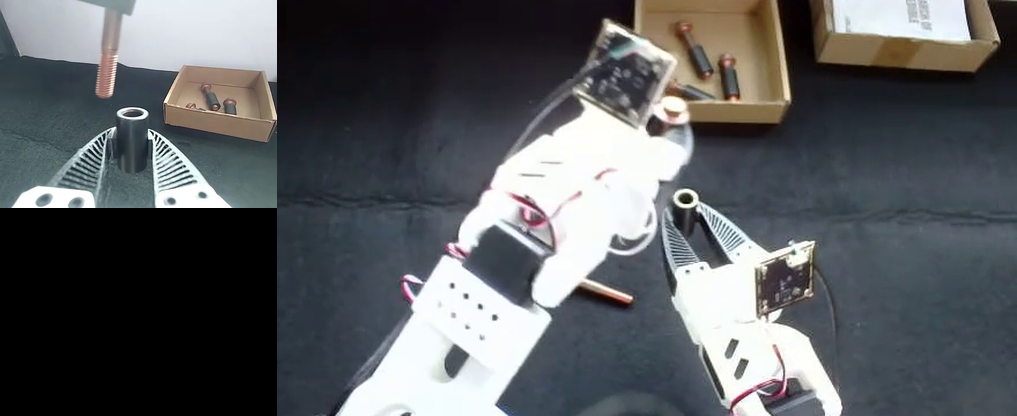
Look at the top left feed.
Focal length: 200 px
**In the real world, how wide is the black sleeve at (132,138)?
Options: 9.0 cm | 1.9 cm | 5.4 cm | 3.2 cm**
1.9 cm

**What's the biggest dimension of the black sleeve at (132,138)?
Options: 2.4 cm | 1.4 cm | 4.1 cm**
4.1 cm

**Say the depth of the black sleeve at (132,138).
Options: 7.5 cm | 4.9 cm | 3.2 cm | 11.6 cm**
11.6 cm

